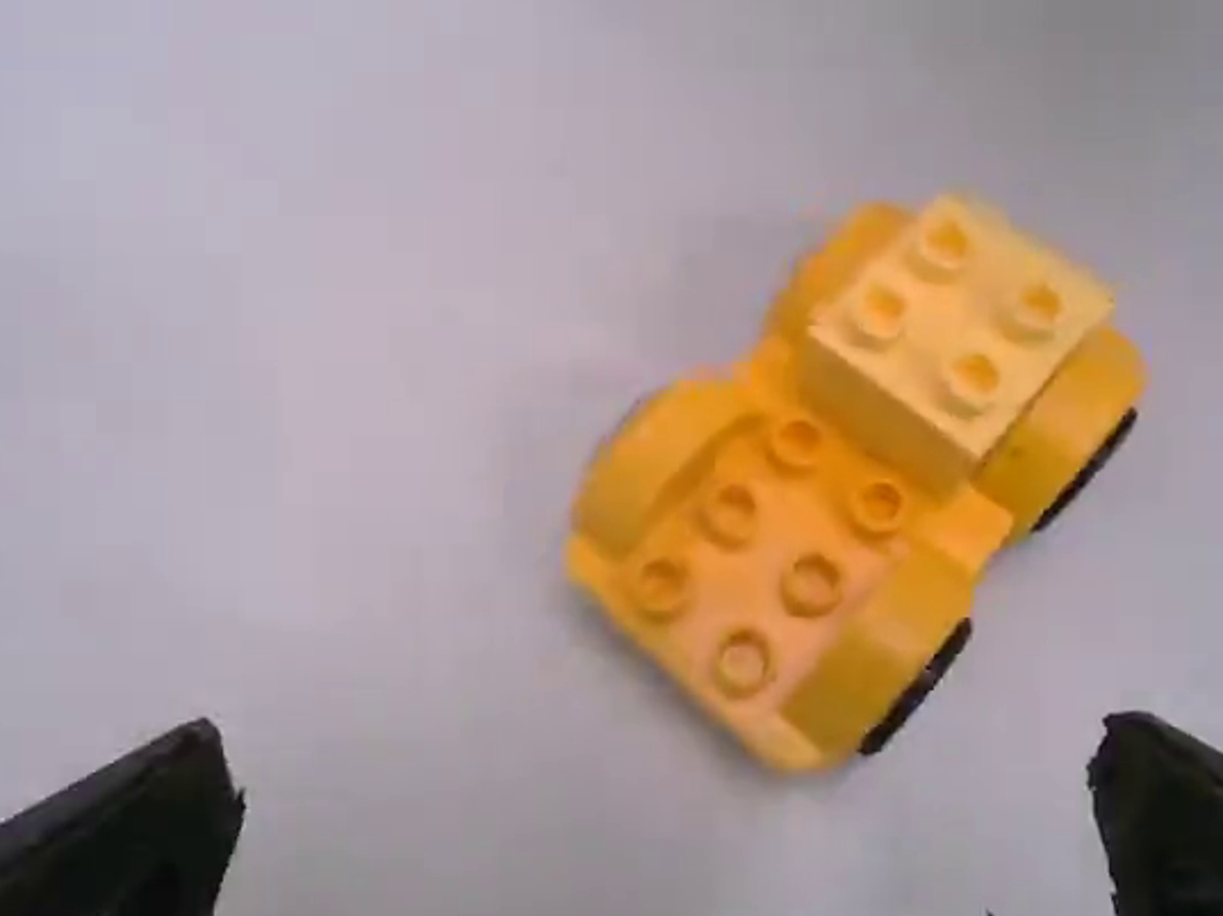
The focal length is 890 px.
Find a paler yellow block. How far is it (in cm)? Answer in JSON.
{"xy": [964, 324], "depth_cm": 13.7}
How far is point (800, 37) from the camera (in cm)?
21.7
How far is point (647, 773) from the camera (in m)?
0.146
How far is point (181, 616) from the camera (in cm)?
15.9
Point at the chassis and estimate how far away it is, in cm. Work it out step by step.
Position in the image: (748, 575)
Edge pixels: (671, 677), (1045, 247)
Size in pixels = √((1045 - 671)² + (677 - 247)²) = 570 px
True size ≈ 9.0 cm
Depth = focal length · true size / size in pixels = 890 · 9.0 / 570 = 14.1 cm
